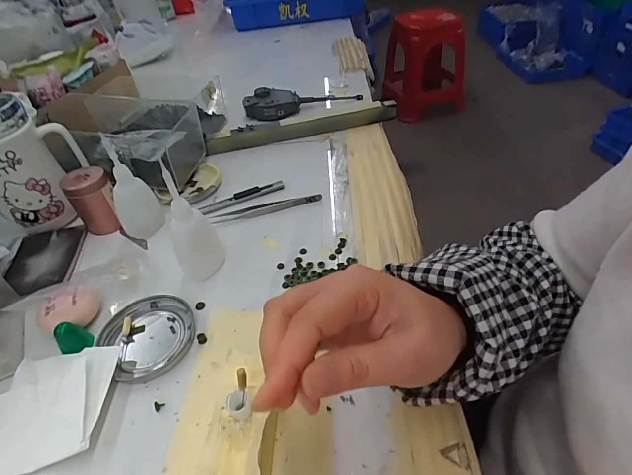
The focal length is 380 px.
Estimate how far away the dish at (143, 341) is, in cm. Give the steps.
Edges: (97, 347), (181, 298)
True size ≈ 8.2 cm
Apparent size = sqrt((181 - 97)^2 + (347 - 298)^2) = 97 px
Depth = focal length * true size / apparent size = 380 * 8.2 / 97 = 32.1 cm
